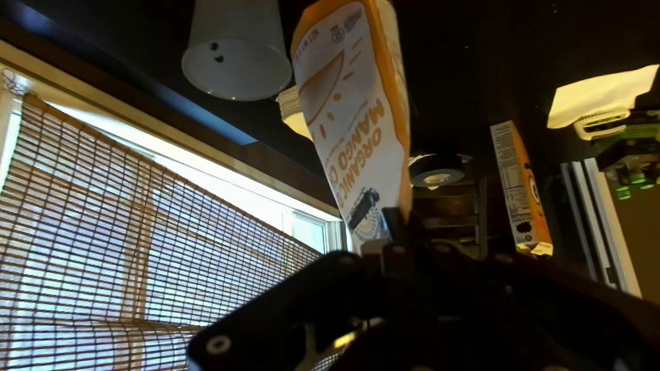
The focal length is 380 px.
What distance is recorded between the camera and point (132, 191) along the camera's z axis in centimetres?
129.4

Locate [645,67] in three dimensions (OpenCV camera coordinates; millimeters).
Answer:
(574, -222, 695)

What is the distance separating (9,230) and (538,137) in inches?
53.70

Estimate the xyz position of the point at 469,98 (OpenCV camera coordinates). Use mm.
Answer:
(275, -181, 761)

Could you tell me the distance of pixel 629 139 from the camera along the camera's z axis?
2.727 feet

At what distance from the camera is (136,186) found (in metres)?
1.310

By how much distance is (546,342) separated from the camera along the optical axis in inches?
3.02

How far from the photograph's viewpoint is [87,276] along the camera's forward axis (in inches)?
43.58

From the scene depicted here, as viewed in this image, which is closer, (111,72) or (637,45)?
(637,45)

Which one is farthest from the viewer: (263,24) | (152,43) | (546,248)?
(546,248)

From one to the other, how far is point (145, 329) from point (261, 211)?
941 mm

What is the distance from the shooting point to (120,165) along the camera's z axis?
126.4 cm

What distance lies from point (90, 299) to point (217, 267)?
0.554 metres

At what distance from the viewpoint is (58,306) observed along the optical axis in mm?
1016

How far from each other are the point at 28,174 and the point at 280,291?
3.936ft

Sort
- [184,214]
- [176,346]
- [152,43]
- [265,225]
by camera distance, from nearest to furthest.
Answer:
[152,43]
[176,346]
[184,214]
[265,225]

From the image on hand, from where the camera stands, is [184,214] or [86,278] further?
[184,214]

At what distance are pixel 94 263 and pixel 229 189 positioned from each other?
0.781 meters

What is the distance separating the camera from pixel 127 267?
48.49 inches

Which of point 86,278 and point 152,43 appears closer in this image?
point 152,43

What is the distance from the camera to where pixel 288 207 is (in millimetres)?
2354

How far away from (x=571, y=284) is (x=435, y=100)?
70.1 cm

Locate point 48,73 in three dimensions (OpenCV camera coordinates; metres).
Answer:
(-0.785, -0.316, 1.044)
